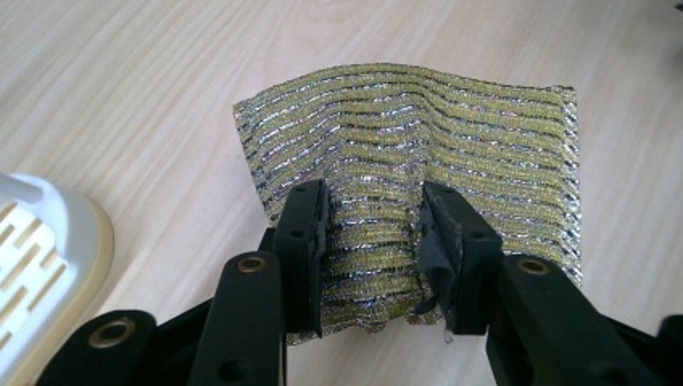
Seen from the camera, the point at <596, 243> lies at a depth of 0.151 meters.
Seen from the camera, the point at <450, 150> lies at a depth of 0.118 meters.
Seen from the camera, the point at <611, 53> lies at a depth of 0.180 meters.
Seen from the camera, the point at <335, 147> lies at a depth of 0.113 meters.
